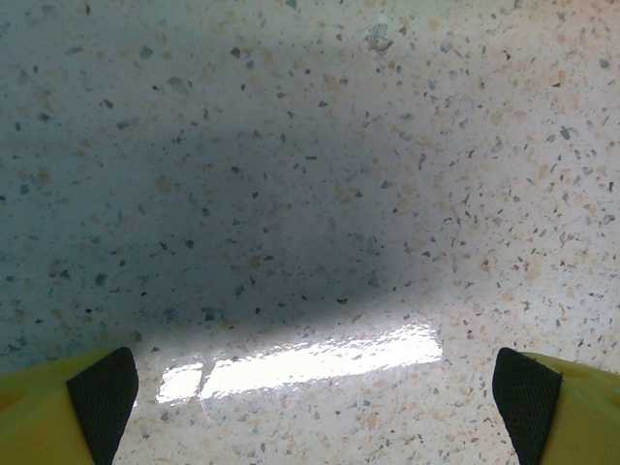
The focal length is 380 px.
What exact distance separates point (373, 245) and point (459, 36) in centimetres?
6.7

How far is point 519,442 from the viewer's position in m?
0.08

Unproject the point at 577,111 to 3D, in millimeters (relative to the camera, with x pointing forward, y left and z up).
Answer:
(126, -90, 40)

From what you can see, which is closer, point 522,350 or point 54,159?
point 54,159

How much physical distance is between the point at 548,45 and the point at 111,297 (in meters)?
0.15

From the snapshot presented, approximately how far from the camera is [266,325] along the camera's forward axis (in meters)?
0.11

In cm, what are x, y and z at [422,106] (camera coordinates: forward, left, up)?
(11.2, -3.4, 3.7)

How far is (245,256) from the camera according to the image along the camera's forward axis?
0.11 m

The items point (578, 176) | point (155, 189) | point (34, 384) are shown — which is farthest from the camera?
point (578, 176)

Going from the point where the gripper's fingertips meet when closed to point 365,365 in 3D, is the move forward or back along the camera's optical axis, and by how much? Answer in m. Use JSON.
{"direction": "forward", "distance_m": 0.029}

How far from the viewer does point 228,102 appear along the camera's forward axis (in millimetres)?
98

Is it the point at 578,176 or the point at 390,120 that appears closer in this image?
the point at 390,120

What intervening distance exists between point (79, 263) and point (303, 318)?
62 mm

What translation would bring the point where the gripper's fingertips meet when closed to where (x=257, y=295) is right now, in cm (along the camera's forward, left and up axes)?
(1.6, 1.6, 1.6)

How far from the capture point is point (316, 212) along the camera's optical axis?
109 millimetres

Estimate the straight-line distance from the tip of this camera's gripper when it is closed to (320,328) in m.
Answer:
0.02

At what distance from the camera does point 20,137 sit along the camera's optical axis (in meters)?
0.09

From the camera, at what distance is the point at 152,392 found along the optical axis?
10.6 cm

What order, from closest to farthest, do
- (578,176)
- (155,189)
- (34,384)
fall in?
(34,384)
(155,189)
(578,176)

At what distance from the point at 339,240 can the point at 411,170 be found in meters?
0.03

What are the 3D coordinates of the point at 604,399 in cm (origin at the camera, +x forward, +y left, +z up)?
(6.7, -5.3, -3.0)

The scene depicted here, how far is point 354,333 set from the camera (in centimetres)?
11.9

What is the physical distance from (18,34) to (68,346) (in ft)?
0.25

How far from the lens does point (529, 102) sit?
12.1cm

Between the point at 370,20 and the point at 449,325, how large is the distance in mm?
98

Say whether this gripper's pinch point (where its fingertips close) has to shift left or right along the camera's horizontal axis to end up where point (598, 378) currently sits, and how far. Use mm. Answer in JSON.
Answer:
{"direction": "right", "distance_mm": 55}
